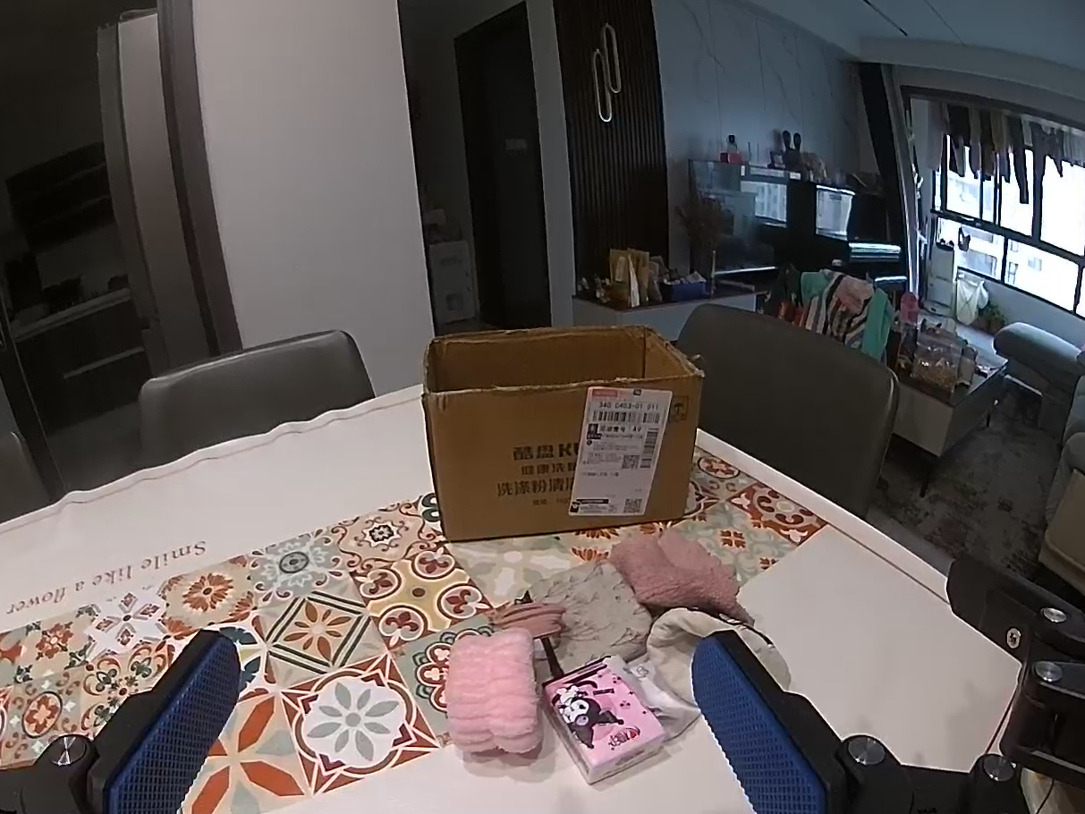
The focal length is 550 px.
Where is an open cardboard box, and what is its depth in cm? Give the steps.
Location: (552, 443)
Edge pixels: (426, 441), (698, 418)
Size in pixels = √((698 − 426)² + (441 − 418)²) = 273 px
Physical size ≈ 22.9 cm
Distance from the camera = focal length × physical size ÷ size in pixels = 550 × 22.9 ÷ 273 = 46.1 cm
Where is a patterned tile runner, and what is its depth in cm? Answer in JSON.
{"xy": [258, 639], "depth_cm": 41.1}
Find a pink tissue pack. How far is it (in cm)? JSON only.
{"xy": [607, 716], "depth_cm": 29.6}
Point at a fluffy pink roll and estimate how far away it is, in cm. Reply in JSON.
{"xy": [494, 702], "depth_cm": 28.6}
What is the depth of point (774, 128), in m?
2.691
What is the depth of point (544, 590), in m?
0.420
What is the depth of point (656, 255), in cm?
275.6
